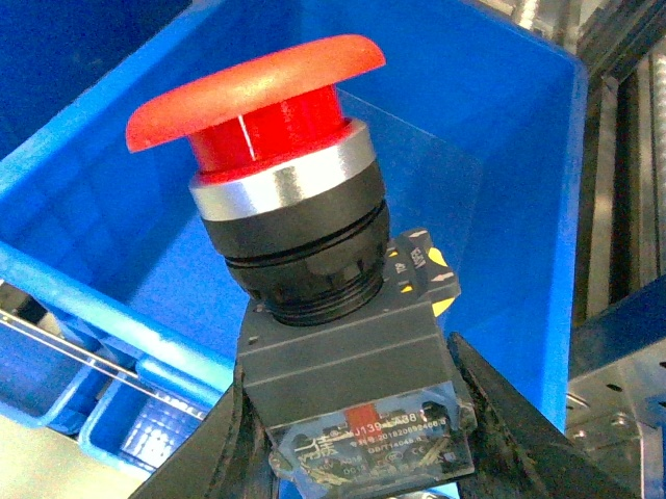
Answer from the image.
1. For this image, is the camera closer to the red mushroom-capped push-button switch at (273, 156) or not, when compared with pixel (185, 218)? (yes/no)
yes
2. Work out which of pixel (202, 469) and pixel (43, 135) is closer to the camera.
pixel (202, 469)
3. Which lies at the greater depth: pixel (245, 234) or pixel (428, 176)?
pixel (428, 176)
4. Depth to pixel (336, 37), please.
approx. 6.6 cm
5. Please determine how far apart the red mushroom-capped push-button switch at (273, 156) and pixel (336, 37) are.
approx. 2.2 cm
